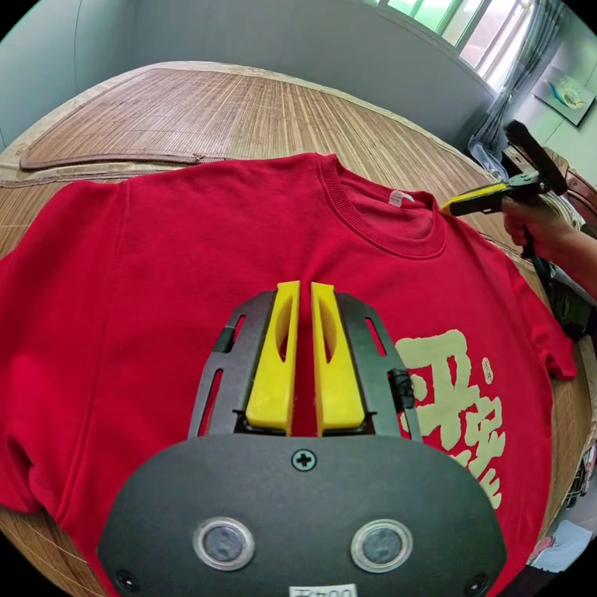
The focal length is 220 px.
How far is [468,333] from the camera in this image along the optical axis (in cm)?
20.3

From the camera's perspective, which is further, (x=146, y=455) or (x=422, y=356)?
(x=422, y=356)

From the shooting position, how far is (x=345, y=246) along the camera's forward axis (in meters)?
0.196

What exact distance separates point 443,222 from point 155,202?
370 millimetres

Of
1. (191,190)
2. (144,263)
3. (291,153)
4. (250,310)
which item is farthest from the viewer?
(291,153)

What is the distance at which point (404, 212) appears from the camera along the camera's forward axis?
0.832 ft

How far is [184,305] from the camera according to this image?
13.4cm

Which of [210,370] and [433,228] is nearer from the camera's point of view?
[210,370]

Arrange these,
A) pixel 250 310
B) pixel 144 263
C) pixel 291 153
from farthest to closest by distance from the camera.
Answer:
1. pixel 291 153
2. pixel 144 263
3. pixel 250 310

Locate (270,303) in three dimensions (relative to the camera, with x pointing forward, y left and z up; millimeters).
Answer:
(106, 14, -2)

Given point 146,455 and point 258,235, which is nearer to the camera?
point 146,455

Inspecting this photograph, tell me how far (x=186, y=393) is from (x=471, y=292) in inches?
12.77

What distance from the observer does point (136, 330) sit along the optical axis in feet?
0.382

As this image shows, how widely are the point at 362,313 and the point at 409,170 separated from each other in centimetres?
44.5

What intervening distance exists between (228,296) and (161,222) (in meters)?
0.088

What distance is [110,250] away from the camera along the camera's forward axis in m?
0.129

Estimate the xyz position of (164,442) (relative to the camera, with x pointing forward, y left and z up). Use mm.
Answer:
(94, 75, -81)

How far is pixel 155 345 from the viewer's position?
11.8 cm

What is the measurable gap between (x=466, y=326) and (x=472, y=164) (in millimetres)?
1246

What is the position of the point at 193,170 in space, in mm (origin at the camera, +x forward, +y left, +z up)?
(177, 103, 123)

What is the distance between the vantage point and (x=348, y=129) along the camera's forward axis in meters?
0.397

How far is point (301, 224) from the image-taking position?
19.1 centimetres

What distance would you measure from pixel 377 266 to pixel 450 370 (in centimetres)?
12.6
